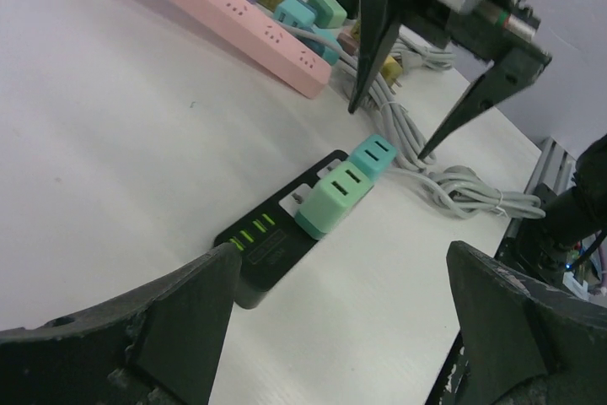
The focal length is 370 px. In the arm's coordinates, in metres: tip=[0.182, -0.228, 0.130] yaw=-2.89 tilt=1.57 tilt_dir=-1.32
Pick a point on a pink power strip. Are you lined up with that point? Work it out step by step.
Pink power strip: at (231, 17)
Going straight down, the gripper lands at: (259, 341)
Error right in the picture ≈ -0.085 m
Error up in the picture ≈ 0.276 m
Picture right, in the arm's axes = (cos(yaw), sin(yaw)) = (cos(-2.89), sin(-2.89)) = (-0.969, -0.249)
Picture up, in the arm's axes = (-sin(yaw), cos(yaw)) = (0.249, -0.969)
Move = error right · picture right + error up · picture up = -0.085 · (-0.969, -0.249) + 0.276 · (0.249, -0.969) = (0.151, -0.246) m
New position = tip + move = (0.182, -0.228) + (0.151, -0.246) = (0.333, -0.474) m
Length of the move = √(0.151² + (-0.246)²) = 0.289 m
Lined up (within 0.02 m)? 0.289 ≥ 0.02, so no
